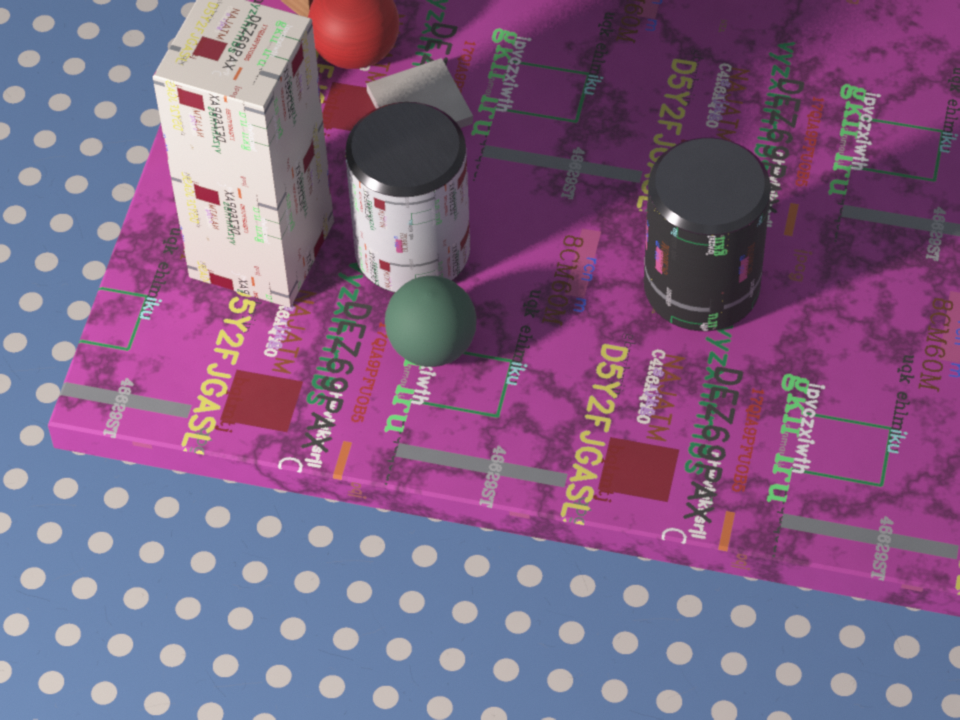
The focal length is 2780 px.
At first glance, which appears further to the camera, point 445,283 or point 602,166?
point 602,166

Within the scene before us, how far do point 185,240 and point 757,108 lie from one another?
395 mm

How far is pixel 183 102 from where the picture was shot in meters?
1.628

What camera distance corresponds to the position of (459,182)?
5.590 ft

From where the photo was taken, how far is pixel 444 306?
5.579 ft

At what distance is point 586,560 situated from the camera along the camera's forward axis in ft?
8.682

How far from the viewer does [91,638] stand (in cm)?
261.0

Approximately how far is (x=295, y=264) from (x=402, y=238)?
7.7 cm

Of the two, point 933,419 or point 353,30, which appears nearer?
point 933,419

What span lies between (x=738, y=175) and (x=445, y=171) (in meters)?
0.177

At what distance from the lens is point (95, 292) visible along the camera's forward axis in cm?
283.4

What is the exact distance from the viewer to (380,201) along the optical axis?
169.3cm

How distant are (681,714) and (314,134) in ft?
3.292

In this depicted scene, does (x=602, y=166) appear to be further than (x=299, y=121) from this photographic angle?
Yes

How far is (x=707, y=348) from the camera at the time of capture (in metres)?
1.745

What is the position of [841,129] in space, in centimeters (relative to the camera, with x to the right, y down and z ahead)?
(23.9, -15.2, 184.0)

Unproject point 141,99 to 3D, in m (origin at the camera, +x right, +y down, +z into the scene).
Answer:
(-0.362, -0.278, 2.976)

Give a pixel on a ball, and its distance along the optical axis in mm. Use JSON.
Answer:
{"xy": [430, 321], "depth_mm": 1698}
